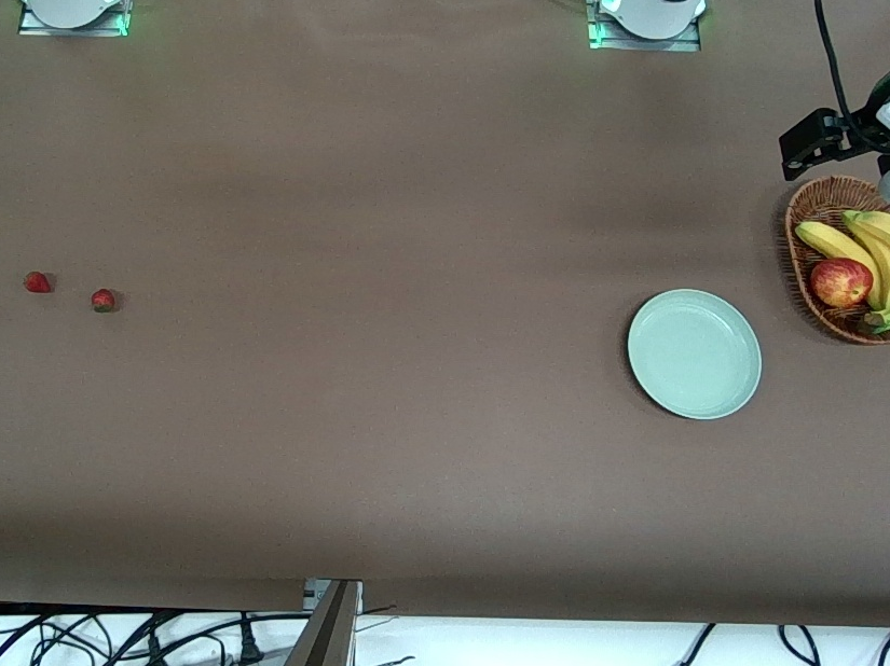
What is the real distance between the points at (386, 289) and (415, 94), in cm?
35.7
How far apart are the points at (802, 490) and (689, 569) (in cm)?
20.7
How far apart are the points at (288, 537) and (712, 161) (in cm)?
91.0
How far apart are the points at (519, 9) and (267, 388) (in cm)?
80.8
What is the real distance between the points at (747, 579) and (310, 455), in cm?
62.9
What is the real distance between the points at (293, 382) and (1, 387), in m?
0.437
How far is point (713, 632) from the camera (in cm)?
95.0
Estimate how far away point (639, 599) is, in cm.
96.2
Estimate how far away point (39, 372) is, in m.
1.059
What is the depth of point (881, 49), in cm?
125.3
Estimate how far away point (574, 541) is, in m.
0.987
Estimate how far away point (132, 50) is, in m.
1.239
